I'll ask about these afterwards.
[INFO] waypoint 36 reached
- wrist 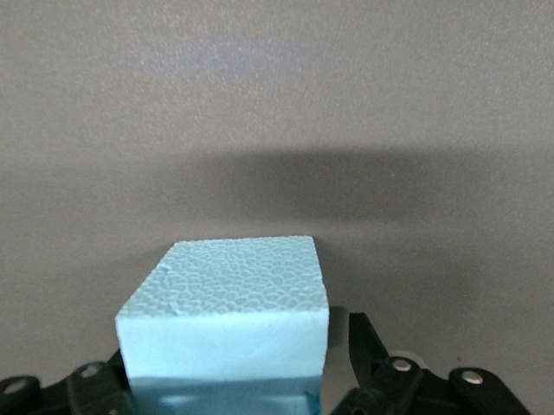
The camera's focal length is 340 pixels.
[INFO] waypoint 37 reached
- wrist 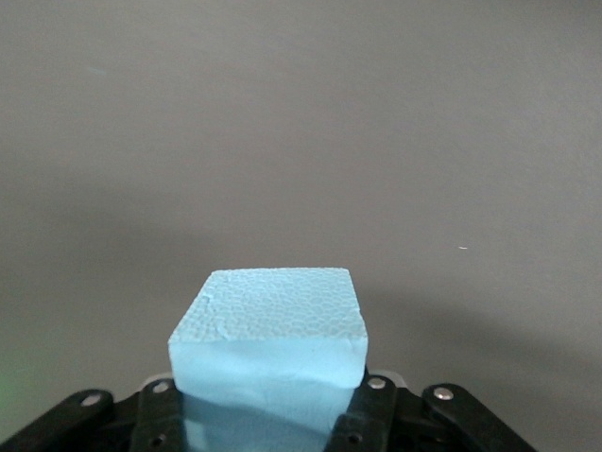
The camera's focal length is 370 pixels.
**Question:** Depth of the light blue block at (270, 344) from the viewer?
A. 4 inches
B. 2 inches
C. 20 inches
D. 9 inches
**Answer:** A. 4 inches

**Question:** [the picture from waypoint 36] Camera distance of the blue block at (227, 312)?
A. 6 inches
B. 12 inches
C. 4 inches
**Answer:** C. 4 inches

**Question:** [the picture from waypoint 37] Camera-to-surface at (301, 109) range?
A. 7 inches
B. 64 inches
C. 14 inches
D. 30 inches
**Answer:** C. 14 inches

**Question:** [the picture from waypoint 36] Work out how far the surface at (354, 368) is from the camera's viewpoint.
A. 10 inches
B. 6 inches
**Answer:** B. 6 inches

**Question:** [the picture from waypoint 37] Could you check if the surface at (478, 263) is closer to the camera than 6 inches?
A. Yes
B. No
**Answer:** B. No

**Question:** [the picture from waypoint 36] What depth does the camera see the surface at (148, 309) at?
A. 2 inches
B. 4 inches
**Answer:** B. 4 inches

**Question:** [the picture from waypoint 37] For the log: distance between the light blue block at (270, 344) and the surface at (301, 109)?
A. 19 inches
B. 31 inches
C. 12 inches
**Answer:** C. 12 inches

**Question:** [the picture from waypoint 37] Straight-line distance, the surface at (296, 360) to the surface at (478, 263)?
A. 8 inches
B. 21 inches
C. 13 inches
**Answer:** C. 13 inches

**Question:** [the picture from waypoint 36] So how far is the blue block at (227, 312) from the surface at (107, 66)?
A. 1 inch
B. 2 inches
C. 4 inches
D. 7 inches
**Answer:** C. 4 inches

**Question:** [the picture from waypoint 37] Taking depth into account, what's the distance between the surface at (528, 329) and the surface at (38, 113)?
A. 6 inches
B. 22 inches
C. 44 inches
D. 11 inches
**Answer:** B. 22 inches

